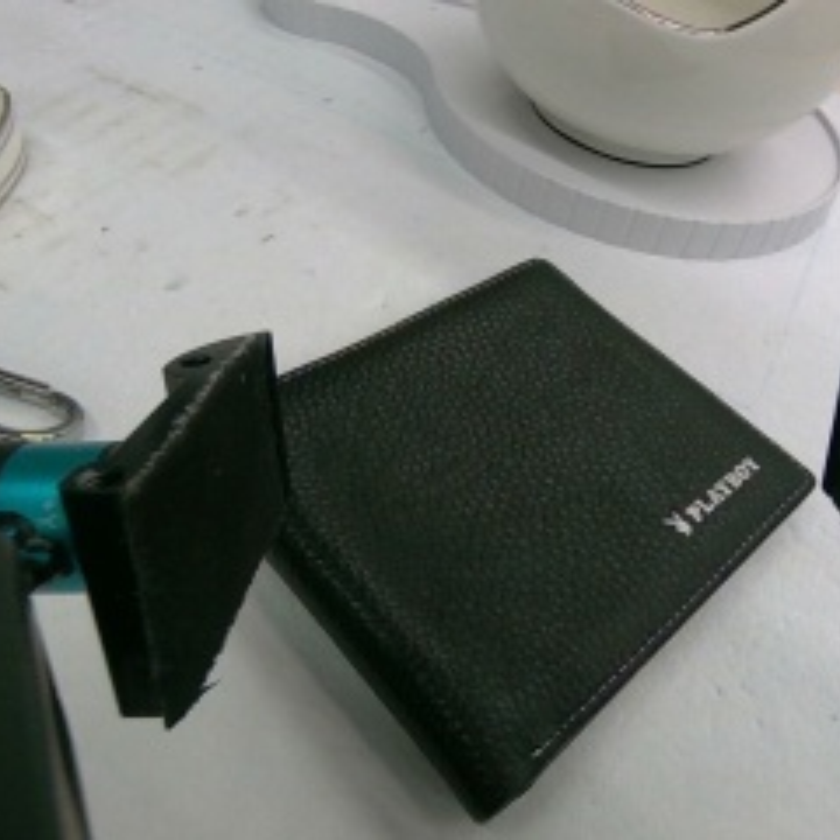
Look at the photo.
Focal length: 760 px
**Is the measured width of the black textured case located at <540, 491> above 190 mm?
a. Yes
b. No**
b.

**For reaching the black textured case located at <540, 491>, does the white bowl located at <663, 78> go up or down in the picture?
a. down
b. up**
a.

